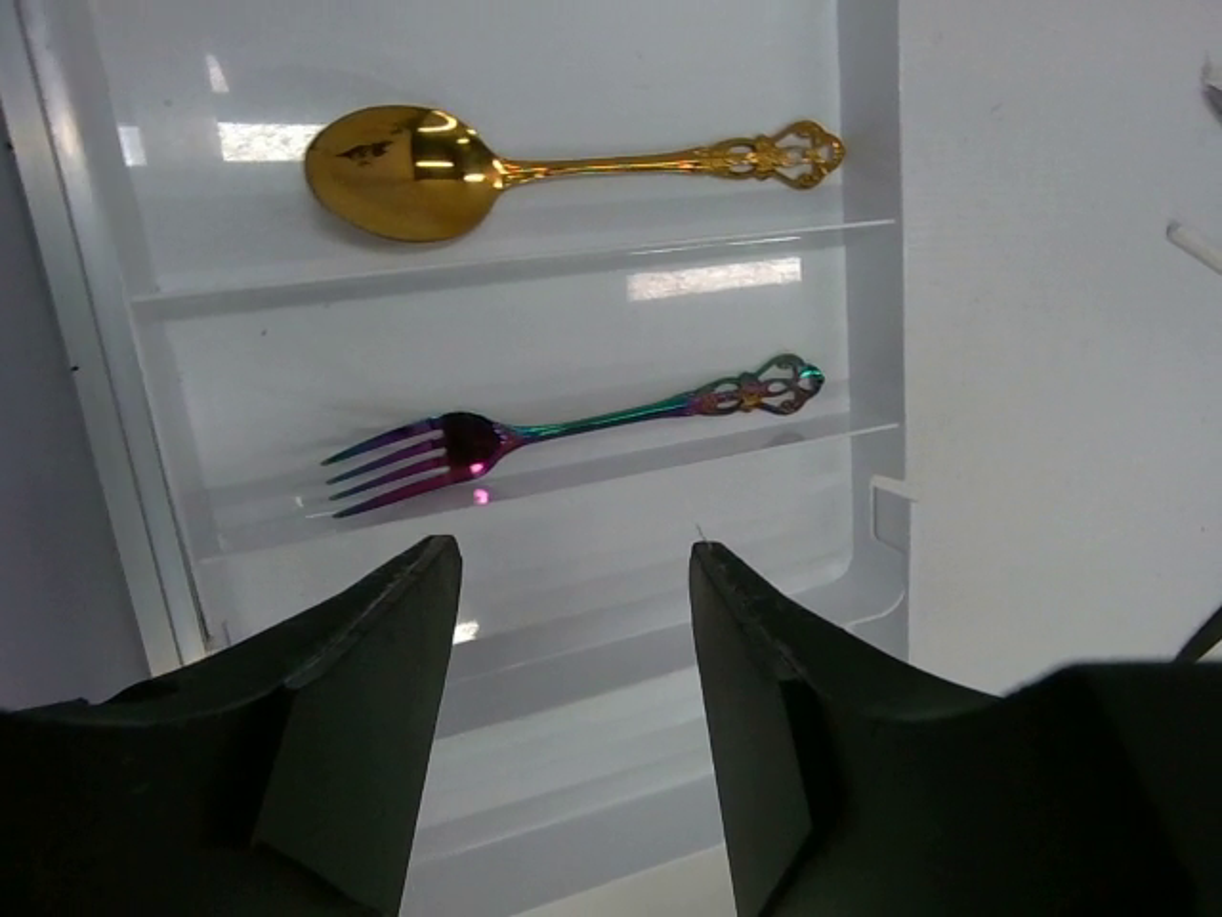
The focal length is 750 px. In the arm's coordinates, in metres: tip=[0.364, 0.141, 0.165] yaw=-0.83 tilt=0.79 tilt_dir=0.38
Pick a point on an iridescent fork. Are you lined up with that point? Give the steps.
Iridescent fork: at (554, 430)
Where the gripper would land if lowered vertically: (469, 461)
Offset right in the image ≈ 0.033 m
Offset up in the image ≈ 0.009 m
Image right, in the arm's axes = (cos(yaw), sin(yaw)) = (cos(-0.83), sin(-0.83)) = (0.675, -0.738)
Image up, in the arm's axes = (-sin(yaw), cos(yaw)) = (0.738, 0.675)
Move = offset right × image right + offset up × image up = 0.033 × (0.675, -0.738) + 0.009 × (0.738, 0.675) = (0.029, -0.018) m
Goal = tip + move = (0.364, 0.141) + (0.029, -0.018) = (0.393, 0.123) m
Distance to move = √(0.029² + (-0.018)²) = 0.034 m
Lined up (within 0.02 m)? 0.034 ≥ 0.02, so no
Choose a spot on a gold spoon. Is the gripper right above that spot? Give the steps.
Gold spoon: at (497, 169)
Where the gripper would land if lowered vertically: (469, 461)
Offset right in the image ≈ 0.010 m
Offset up in the image ≈ 0.100 m
Image right, in the arm's axes = (cos(yaw), sin(yaw)) = (cos(-0.83), sin(-0.83)) = (0.675, -0.738)
Image up, in the arm's axes = (-sin(yaw), cos(yaw)) = (0.738, 0.675)
Move = offset right × image right + offset up × image up = 0.010 × (0.675, -0.738) + 0.100 × (0.738, 0.675) = (0.081, 0.060) m
Goal = tip + move = (0.364, 0.141) + (0.081, 0.060) = (0.445, 0.201) m
Distance to move = √(0.081² + 0.060²) = 0.101 m
Lined up (within 0.02 m)? 0.101 ≥ 0.02, so no
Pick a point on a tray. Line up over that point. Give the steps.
Tray: at (869, 574)
Where the gripper would land if lowered vertically: (469, 461)
Offset right in the image ≈ 0.182 m
Offset up in the image ≈ -0.062 m
Image right, in the arm's axes = (cos(yaw), sin(yaw)) = (cos(-0.83), sin(-0.83)) = (0.675, -0.738)
Image up, in the arm's axes = (-sin(yaw), cos(yaw)) = (0.738, 0.675)
Move = offset right × image right + offset up × image up = 0.182 × (0.675, -0.738) + (-0.062) × (0.738, 0.675) = (0.077, -0.176) m
Goal = tip + move = (0.364, 0.141) + (0.077, -0.176) = (0.441, -0.035) m
Distance to move = √(0.077² + (-0.176)²) = 0.192 m
Lined up before the move (within 0.02 m)? 0.192 ≥ 0.02, so no
